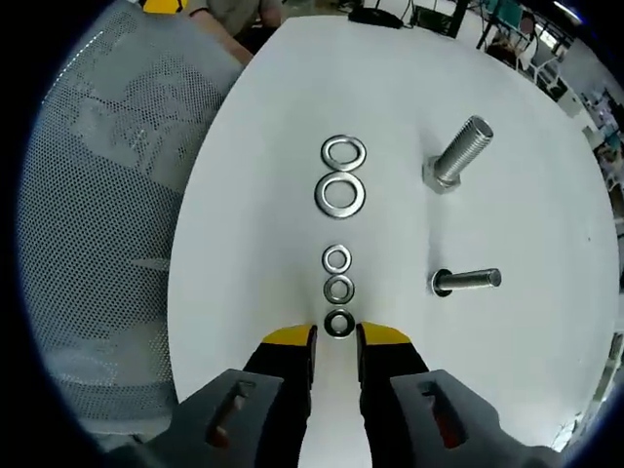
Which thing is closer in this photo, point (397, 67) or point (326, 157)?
point (326, 157)

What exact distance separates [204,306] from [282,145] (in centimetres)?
14.0

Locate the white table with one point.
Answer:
(507, 390)

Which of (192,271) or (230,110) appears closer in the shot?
(192,271)

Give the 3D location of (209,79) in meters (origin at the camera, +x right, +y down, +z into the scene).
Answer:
(-0.146, -0.190, 0.168)

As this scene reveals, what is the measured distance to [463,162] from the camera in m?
0.110

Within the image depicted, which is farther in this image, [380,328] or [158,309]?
[158,309]

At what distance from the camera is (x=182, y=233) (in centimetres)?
14.0

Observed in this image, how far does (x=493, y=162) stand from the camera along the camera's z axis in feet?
0.500

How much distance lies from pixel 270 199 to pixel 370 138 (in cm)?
9.4

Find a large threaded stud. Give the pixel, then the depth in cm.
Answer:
[456, 153], 10.8 cm

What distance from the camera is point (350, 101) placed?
0.169m

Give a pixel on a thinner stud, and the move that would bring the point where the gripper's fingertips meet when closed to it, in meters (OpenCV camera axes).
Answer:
[466, 281], offset (0.063, -0.030, -0.038)

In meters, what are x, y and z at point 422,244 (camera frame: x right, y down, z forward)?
(0.066, 0.007, 0.134)

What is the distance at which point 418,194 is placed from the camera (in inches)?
5.64

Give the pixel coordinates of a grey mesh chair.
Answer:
(97, 195)

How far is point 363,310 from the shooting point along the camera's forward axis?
12.4 cm

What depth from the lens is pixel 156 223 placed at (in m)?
0.143

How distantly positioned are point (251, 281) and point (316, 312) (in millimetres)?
48

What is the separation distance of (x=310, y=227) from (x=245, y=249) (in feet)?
0.159

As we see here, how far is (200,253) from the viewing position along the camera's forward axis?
136 mm
